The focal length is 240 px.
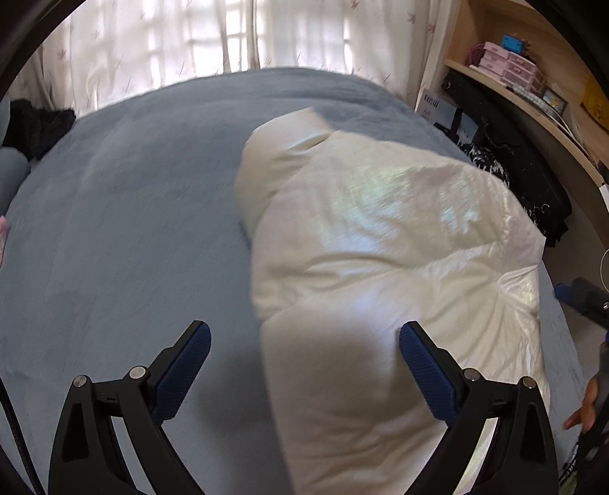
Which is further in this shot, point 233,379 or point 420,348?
point 233,379

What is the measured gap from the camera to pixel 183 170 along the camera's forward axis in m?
0.33

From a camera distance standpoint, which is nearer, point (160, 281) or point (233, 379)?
point (233, 379)

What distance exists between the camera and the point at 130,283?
8.56 inches

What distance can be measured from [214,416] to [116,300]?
167mm

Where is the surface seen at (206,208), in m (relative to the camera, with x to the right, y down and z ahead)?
(-0.128, -0.052, 0.291)

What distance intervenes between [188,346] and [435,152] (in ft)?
1.86

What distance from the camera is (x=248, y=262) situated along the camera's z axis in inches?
9.87

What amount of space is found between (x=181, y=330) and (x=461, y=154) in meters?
0.69

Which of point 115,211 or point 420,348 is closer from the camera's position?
point 420,348

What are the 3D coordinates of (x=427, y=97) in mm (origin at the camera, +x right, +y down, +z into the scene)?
(604, -747, 888)

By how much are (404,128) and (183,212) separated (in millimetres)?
533

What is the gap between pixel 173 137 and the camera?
38.7cm

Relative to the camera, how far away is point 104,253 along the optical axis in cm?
23.3

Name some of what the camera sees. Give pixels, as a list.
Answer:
- thin black cable [18,433]

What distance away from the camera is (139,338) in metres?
0.19

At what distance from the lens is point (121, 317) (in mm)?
193

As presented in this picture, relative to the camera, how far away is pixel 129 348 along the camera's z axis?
6.98 inches
